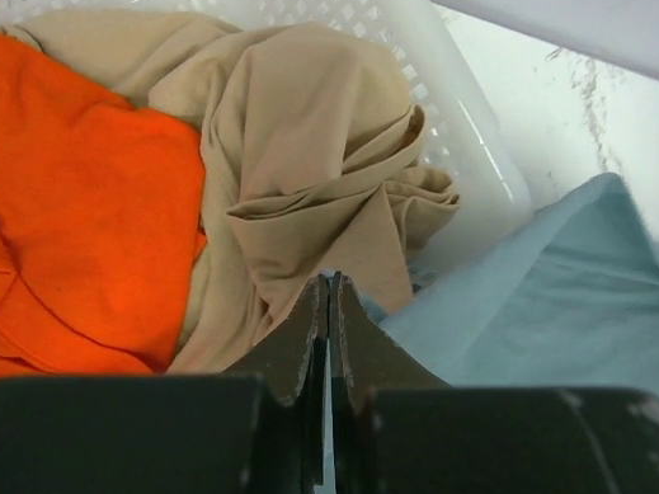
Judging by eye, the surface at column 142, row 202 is 24 cm from the camera.
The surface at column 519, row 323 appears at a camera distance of 34 cm.
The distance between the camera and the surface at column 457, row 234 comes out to 25 cm.
